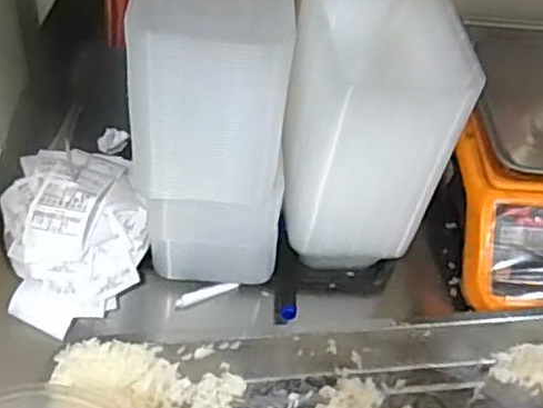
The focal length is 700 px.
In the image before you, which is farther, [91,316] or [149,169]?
[91,316]

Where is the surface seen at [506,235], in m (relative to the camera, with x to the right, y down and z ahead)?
(0.222, 0.030, 0.670)

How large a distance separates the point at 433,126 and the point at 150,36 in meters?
0.23

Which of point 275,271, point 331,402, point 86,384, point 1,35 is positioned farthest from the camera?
point 1,35

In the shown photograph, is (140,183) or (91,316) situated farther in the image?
(91,316)

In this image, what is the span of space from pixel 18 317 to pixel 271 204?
0.814ft

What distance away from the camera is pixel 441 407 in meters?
0.62

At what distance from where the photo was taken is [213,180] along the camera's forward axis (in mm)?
566

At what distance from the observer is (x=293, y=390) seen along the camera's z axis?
0.62m

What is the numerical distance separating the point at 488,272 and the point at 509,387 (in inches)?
4.14

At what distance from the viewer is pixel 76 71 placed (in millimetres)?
785

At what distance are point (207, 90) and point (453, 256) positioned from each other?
36.0 cm

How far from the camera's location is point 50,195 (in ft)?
2.06

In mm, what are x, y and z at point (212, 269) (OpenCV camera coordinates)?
(-57, 63, 670)

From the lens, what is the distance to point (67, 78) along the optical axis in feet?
2.60

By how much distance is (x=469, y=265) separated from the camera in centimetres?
68.3

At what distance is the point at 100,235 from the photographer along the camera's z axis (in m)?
0.63

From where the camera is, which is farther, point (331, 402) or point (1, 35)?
point (1, 35)

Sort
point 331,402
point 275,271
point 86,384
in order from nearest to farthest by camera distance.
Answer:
point 86,384 < point 331,402 < point 275,271

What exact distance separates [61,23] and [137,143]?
294 millimetres

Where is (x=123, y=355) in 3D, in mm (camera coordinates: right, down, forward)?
(-121, 123, 562)

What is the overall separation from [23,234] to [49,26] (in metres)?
0.27

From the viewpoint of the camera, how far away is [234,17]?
0.51 metres
